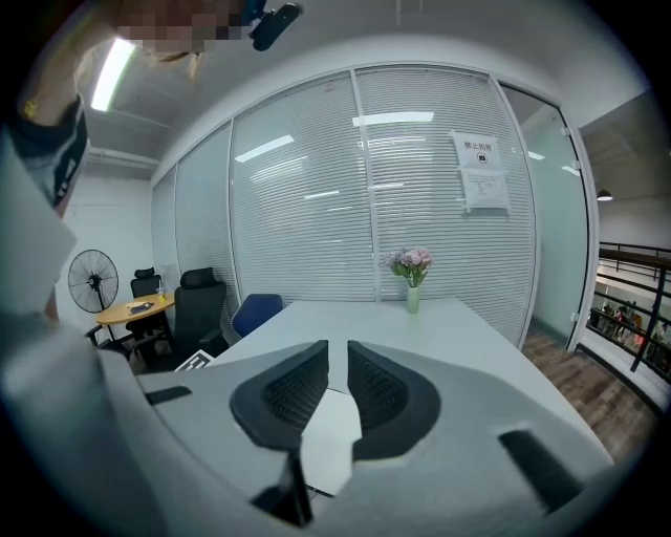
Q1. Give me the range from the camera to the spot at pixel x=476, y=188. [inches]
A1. 26

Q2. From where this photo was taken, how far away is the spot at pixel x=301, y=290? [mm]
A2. 1022

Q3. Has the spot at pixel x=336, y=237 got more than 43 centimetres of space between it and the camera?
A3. yep

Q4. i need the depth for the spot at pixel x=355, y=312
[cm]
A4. 79

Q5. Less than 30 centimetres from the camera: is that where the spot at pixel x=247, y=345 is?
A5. nope

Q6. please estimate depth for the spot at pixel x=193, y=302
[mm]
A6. 1013

